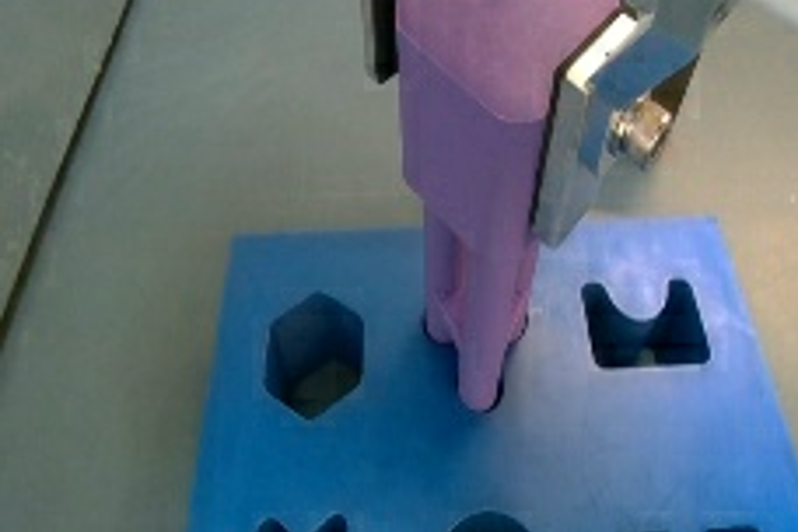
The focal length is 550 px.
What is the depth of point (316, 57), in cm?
37.5
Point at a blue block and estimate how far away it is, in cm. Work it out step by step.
Location: (635, 442)
Endpoints: (204, 449), (792, 449)
Apparent span = 792 - 204 = 588 px
Actual span ≈ 22.4 cm
Distance from the camera = focal length * actual span / apparent span = 550 * 22.4 / 588 = 21.0 cm
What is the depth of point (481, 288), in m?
0.180
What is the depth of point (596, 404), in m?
0.216
